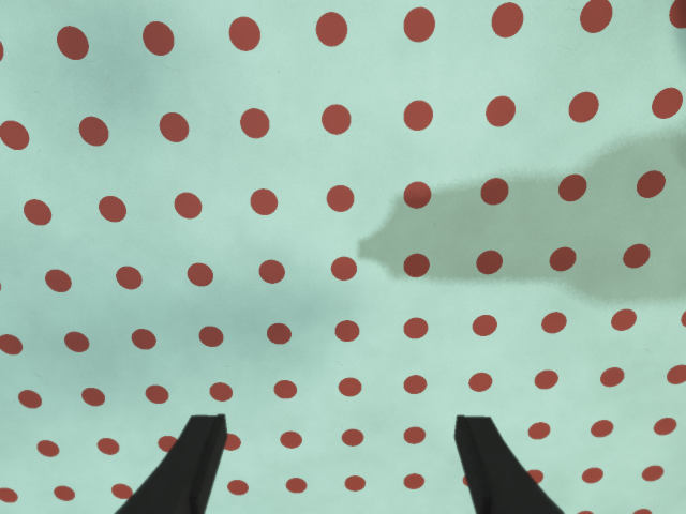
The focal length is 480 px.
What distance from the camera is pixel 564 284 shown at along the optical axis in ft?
0.771

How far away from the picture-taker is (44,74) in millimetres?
199

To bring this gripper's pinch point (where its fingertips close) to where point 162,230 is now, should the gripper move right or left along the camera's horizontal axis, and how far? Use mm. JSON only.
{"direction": "left", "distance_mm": 83}

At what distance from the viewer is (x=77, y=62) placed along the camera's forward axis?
197 mm

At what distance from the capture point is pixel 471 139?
20.8 centimetres

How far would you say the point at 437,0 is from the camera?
188 millimetres

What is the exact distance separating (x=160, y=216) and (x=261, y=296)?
0.196ft

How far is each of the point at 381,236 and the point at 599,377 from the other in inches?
5.61

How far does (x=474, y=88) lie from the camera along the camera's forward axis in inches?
7.89

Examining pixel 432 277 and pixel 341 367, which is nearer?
pixel 432 277

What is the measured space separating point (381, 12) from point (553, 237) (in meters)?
0.126

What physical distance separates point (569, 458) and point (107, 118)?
29.8cm

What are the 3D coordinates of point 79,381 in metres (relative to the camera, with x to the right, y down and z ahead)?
(-0.140, 0.067, 0.257)

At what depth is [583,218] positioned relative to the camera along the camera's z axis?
0.729 feet

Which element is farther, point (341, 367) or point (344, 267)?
point (341, 367)

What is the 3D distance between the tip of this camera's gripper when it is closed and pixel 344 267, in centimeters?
10.7

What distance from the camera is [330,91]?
0.201m

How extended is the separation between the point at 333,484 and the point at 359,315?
0.115m

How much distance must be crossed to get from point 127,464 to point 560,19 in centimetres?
31.3

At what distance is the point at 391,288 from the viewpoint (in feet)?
0.774

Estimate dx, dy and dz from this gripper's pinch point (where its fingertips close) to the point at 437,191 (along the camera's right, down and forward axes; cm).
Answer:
(4.3, -7.6, 8.4)

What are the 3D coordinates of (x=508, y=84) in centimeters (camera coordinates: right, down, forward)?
(6.8, -7.2, 20.0)

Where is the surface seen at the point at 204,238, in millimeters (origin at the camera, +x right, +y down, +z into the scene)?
(-65, -9, 226)
